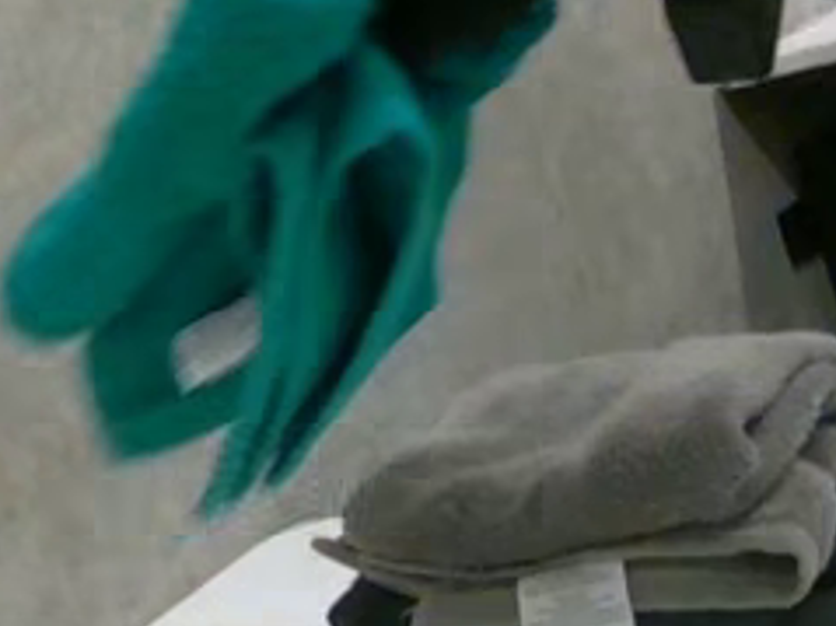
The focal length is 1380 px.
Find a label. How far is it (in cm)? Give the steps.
Pixel: (578, 603)
Opposite edges: (522, 616), (628, 594)
Size in pixels = sqrt((628 - 522)^2 + (616 - 594)^2) = 108 px
Physical size: about 4.4 cm
Depth = focal length * physical size / size in pixels = 1380 * 4.4 / 108 = 56.2 cm
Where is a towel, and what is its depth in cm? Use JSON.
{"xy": [704, 449], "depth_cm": 53.7}
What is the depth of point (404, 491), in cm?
62.8
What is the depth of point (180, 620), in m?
0.877
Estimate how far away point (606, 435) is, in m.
0.577
